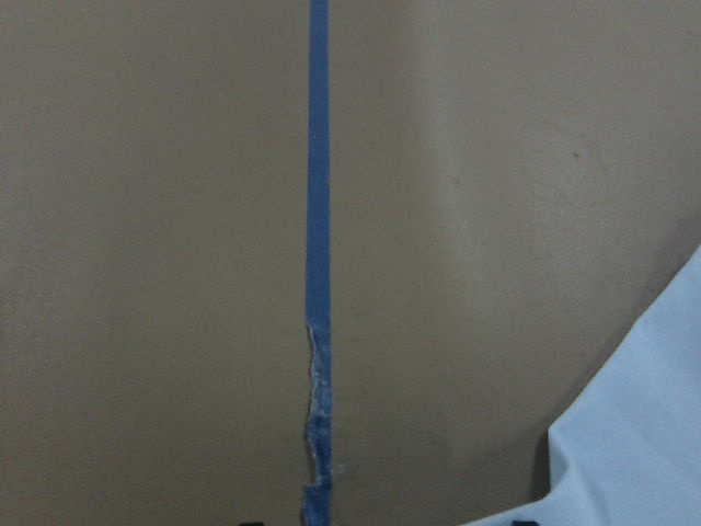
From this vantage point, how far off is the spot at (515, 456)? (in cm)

approximately 18.0 centimetres

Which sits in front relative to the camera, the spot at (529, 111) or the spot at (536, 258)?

the spot at (536, 258)

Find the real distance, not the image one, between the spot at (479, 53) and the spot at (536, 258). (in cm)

approximately 12.2 centimetres

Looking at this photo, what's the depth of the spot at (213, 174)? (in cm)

approximately 23.2 centimetres

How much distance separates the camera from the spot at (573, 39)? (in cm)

approximately 27.5 centimetres

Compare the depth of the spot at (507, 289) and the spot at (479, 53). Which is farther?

the spot at (479, 53)

